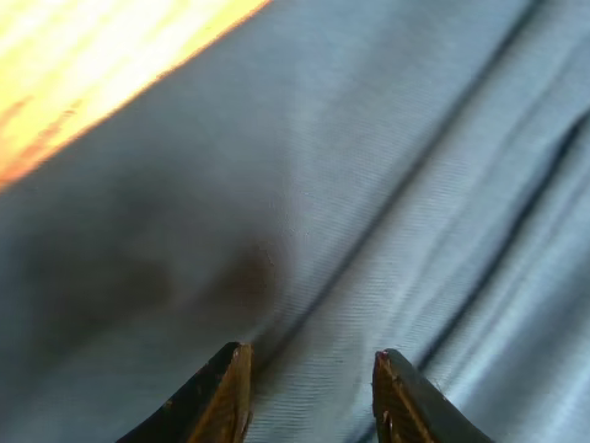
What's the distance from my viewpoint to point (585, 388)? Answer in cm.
15.4 centimetres from the camera.
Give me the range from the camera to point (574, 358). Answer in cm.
Around 15.1 centimetres.
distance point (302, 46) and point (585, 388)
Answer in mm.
approx 170 millimetres
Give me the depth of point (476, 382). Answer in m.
It's roughly 0.148 metres from the lens.
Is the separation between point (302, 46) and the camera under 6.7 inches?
Yes
